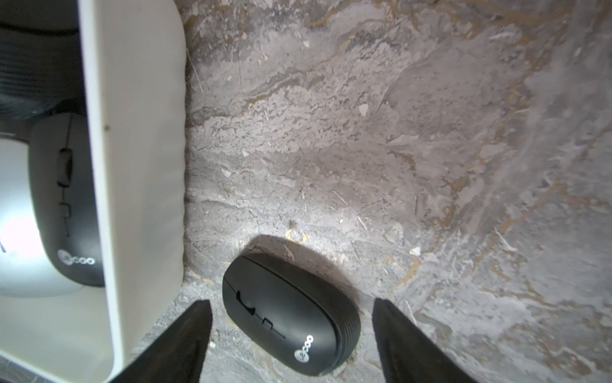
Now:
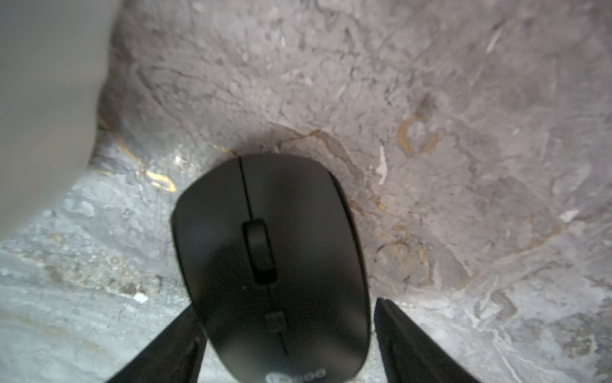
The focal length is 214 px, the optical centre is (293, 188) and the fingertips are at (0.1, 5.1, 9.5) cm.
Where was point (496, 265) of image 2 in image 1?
[396, 293]
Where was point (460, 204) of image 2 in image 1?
[341, 260]
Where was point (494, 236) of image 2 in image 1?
[377, 274]
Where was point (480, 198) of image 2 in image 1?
[349, 255]
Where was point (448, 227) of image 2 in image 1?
[344, 275]
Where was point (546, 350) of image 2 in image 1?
[527, 369]
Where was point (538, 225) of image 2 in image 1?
[400, 261]
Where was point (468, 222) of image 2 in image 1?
[353, 269]
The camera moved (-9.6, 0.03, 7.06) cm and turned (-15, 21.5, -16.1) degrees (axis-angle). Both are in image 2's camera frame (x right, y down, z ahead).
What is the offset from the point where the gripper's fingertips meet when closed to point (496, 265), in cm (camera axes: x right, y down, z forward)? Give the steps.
Match in image 1: (396, 293)
Lens distortion: small
Corrected for the turn = (396, 293) rotated by (15, -21.5, 16.1) degrees = (285, 235)
Shift in x = 285 − 496 = -211 px
Pixels from centre = 285 − 293 = -8 px
Depth = (focal length × move right − pixels from centre × move ahead) ÷ shift = (214 × (-9.6) − (-8) × 7.06) ÷ (-211) = (-2054.4 − (-56.48)) ÷ (-211) = -1997.92 ÷ (-211) = 9.5 cm
Right of the camera ≈ 9.1 cm
Down from the camera ≈ 3.2 cm
From the fingertips = (right, down, depth) − fingertips = (9.1, 3.2, 9.5) − (0.1, 5.1, 9.5) = (9.0, -1.9, 0.0) cm
Between the fingers? no
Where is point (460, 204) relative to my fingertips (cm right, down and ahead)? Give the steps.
Match in image 1: (341, 260)
Lens distortion: small
Corrected for the turn = (341, 260) rotated by (15, -21.5, 16.1) degrees = (247, 200)
Shift in x = 247 − 460 = -213 px
Pixels from centre = 247 − 293 = -46 px
Depth = (focal length × move right − pixels from centre × move ahead) ÷ shift = (214 × (-9.6) − (-46) × 7.06) ÷ (-213) = (-2054.4 − (-324.76)) ÷ (-213) = -1729.64 ÷ (-213) = 8.1 cm
Right of the camera = (x − centre x) × depth ÷ focal length = (460 − 293) × 8.1 ÷ 214 = 6.3 cm
Down from the camera = (y − centre y) × depth ÷ focal length = (204 − 188) × 8.1 ÷ 214 = 0.6 cm
From the fingertips = (right, down, depth) − fingertips = (6.3, 0.6, 8.1) − (0.1, 5.1, 9.5) = (6.2, -4.5, -1.4) cm
Between the fingers? no
